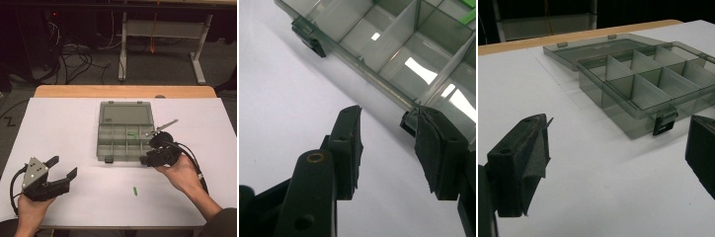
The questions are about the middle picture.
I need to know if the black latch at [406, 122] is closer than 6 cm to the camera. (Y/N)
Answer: N
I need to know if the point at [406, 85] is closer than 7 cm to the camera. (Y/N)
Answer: N
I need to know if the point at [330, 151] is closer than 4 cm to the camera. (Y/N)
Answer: N
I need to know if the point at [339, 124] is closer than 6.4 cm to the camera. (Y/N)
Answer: N
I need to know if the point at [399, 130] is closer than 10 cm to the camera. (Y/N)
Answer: N
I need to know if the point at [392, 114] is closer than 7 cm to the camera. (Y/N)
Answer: N
